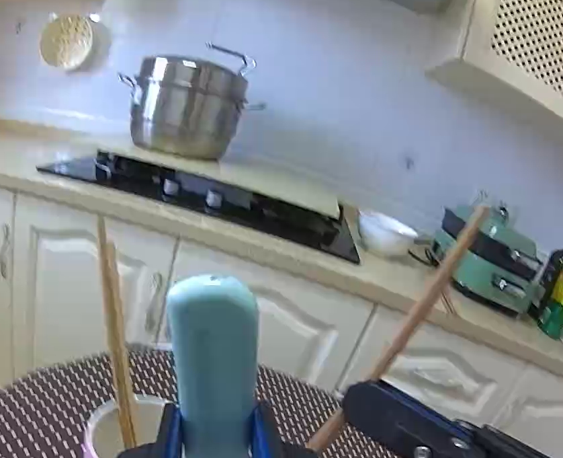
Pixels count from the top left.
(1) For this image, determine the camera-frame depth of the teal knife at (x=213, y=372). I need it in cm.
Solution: 9.5 centimeters
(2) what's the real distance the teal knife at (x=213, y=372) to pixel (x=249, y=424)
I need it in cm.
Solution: 2.1 centimeters
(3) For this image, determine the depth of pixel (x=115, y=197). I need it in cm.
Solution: 78.0 centimeters
